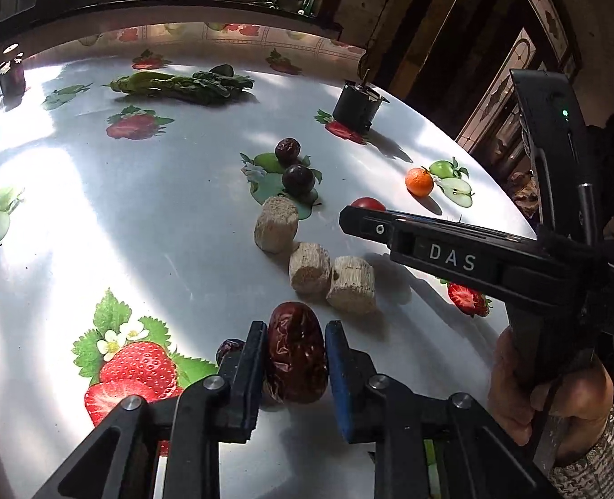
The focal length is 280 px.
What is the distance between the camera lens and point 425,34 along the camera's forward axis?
0.908 m

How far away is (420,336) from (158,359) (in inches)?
6.65

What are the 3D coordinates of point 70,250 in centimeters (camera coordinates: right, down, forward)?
(-15.1, -0.1, 13.0)

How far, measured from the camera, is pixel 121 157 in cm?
19.2

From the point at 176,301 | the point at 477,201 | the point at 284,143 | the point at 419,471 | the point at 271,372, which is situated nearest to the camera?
the point at 419,471

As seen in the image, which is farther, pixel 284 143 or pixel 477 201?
pixel 477 201

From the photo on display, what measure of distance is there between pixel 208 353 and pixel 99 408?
0.068 m

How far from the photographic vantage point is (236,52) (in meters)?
0.439

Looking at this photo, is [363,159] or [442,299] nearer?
[442,299]

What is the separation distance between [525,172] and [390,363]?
3.969 m

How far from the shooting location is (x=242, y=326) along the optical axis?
5.73 inches

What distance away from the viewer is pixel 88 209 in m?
0.152

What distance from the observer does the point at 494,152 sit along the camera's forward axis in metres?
2.942

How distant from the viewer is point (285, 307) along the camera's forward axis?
0.117 meters

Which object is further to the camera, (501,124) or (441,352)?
(501,124)

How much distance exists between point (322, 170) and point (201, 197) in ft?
0.414

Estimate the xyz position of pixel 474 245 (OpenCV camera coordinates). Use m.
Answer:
(0.060, -0.002, 0.087)

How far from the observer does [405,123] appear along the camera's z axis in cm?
43.7

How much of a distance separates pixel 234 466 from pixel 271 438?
2.4 cm

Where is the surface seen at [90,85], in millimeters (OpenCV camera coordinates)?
(-321, -251, 264)

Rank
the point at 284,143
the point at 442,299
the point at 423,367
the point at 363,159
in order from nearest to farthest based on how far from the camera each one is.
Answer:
1. the point at 423,367
2. the point at 442,299
3. the point at 284,143
4. the point at 363,159

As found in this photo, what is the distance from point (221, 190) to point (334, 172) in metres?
0.121

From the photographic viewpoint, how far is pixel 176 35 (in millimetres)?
369
